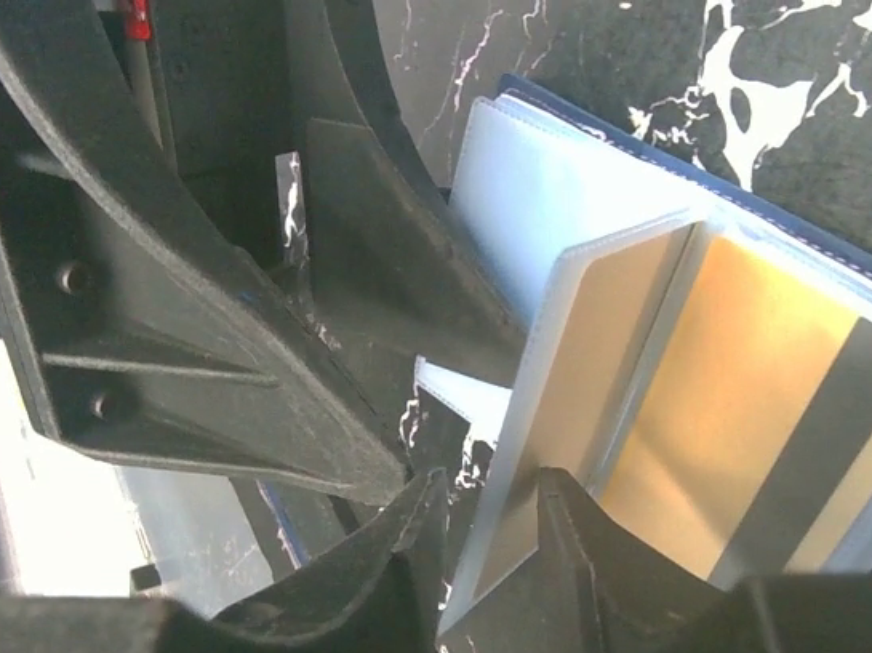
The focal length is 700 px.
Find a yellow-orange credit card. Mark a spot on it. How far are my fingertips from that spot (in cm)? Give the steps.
Where the fingertips would meet: pixel (490, 480), depth ≈ 14.9 cm
Yellow-orange credit card: pixel (792, 396), depth ≈ 13.5 cm
Forward = object depth - fingertip depth = 13.5 - 14.9 = -1.4 cm
Right of the fingertips ≈ 5.9 cm
Down from the fingertips ≈ -1.8 cm
Total distance = sqrt(forward^2 + right^2 + down^2) = sqrt((-1.4)^2 + 5.9^2 + (-1.8)^2) = 6.3 cm
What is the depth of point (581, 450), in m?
0.17
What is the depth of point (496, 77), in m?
0.21
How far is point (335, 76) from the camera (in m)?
0.17
